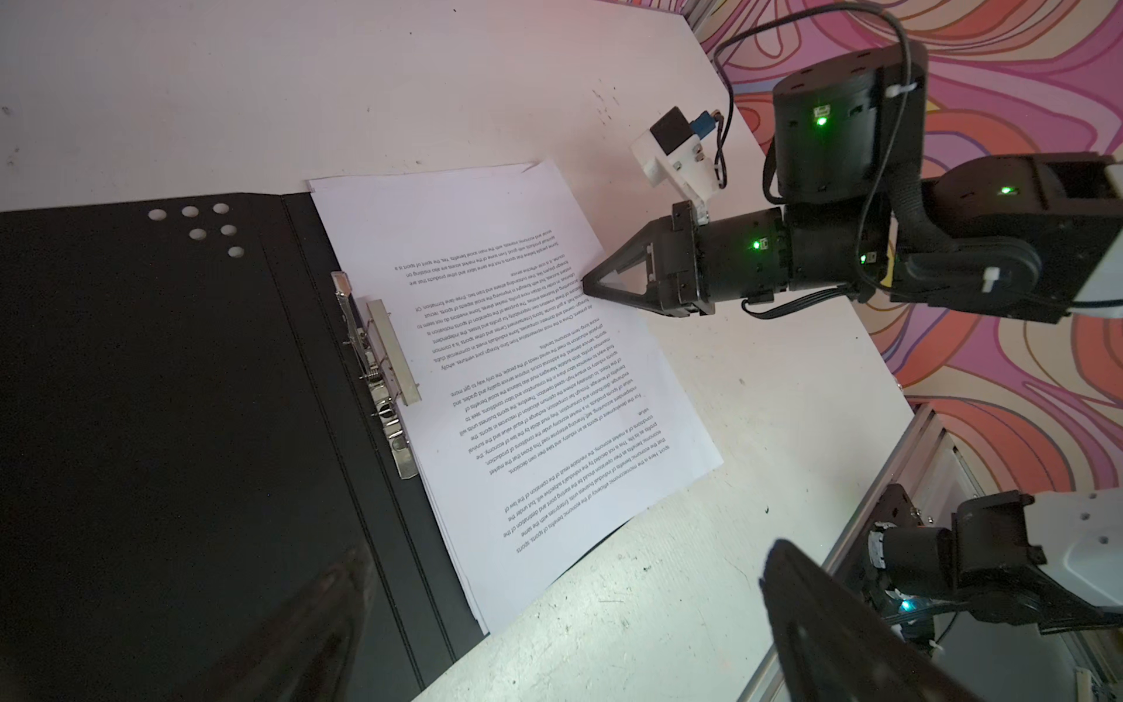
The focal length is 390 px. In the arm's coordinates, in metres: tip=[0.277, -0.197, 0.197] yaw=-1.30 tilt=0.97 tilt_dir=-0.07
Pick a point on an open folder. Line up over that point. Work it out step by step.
Open folder: at (152, 364)
Where the gripper would land: (428, 550)
Gap right in the picture ≈ -0.157 m
Gap up in the picture ≈ 0.086 m
Picture right, in the arm's axes = (cos(yaw), sin(yaw)) = (cos(-1.30), sin(-1.30)) = (0.267, -0.964)
Picture up, in the arm's axes = (-sin(yaw), cos(yaw)) = (0.964, 0.267)
Move = gap right × picture right + gap up × picture up = -0.157 × (0.267, -0.964) + 0.086 × (0.964, 0.267) = (0.041, 0.174) m
Goal = tip + move = (0.277, -0.197) + (0.041, 0.174) = (0.318, -0.023) m
Distance to move = √(0.041² + 0.174²) = 0.179 m
Lined up to begin with (within 0.02 m)? 0.179 ≥ 0.02, so no
